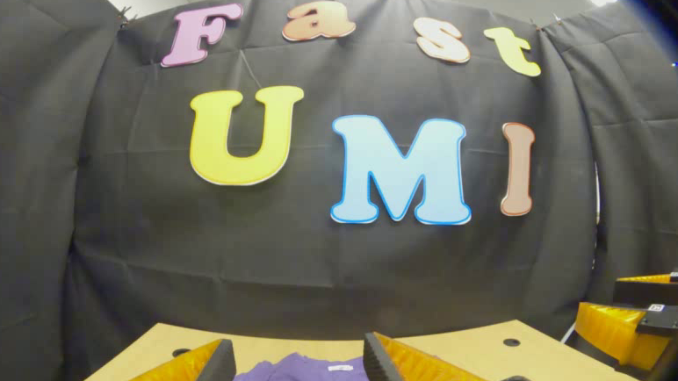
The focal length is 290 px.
The estimated depth of the point at <198, 147> from the camera is 71.4 cm.
The point at <189, 127> lies at roughly 72.4 cm from the camera.
Looking through the camera, the point at <344, 206> is about 71.0 cm away.
Along the camera's viewing axis, the point at <198, 61> is 76.2 cm out.
